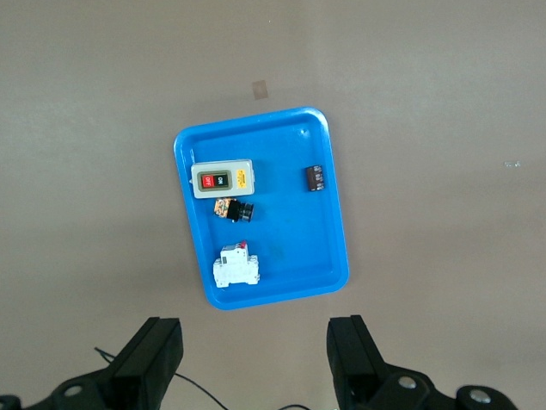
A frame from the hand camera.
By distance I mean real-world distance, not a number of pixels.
- d(the spot at pixel <391, 329>, the spot at pixel <267, 90>): 20.2 inches
- deeper of the spot at pixel <391, 329> and the spot at pixel <170, 20>: the spot at pixel <391, 329>
- direct distance the spot at pixel <321, 133>–the spot at pixel <381, 138>: 4.4 inches
- sensor-to-spot at pixel <381, 138> distance: 23.3 inches
- range to the spot at pixel <321, 133>: 22.5 inches
- viewer distance to the spot at pixel <9, 222>: 24.1 inches
